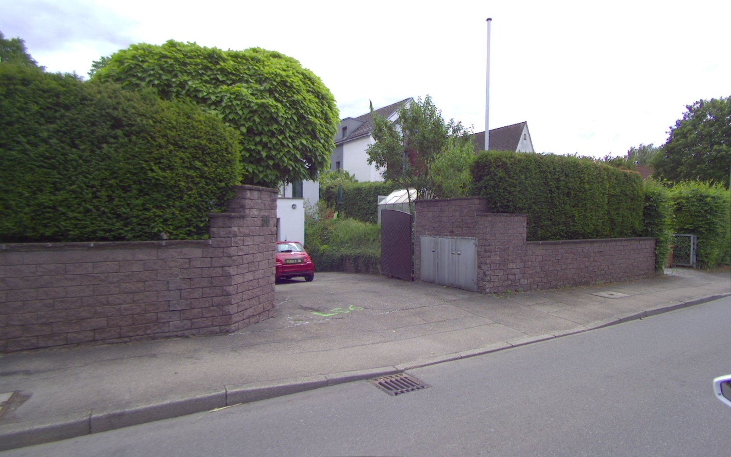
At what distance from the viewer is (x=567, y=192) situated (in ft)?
32.2

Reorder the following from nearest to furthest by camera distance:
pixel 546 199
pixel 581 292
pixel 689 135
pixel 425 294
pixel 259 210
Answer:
1. pixel 259 210
2. pixel 425 294
3. pixel 581 292
4. pixel 546 199
5. pixel 689 135

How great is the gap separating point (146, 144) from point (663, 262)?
1792 cm

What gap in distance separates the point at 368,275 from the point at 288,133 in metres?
5.26

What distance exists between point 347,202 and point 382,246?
1322 cm

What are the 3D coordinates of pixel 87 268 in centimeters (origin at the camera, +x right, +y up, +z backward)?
(-328, -42, -438)

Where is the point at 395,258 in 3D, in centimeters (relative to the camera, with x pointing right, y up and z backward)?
(83, -78, -1129)

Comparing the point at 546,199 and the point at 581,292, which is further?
the point at 546,199

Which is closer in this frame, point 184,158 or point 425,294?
point 184,158

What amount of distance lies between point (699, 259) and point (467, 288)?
13023mm

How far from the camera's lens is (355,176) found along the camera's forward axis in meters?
26.7

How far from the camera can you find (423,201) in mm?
10116

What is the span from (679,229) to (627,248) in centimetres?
622

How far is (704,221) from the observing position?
576 inches

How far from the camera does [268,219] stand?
600cm

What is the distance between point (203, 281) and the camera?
492 cm

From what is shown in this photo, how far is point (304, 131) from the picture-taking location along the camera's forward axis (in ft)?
24.4

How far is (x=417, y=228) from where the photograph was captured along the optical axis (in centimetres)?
1030

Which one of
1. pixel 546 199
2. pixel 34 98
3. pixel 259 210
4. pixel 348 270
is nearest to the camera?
pixel 34 98

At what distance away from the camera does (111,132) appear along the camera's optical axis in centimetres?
456

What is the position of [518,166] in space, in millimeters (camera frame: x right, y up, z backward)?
(3544, 1471, -8851)

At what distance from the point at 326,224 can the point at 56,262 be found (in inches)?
570

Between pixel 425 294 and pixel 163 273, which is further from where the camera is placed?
pixel 425 294
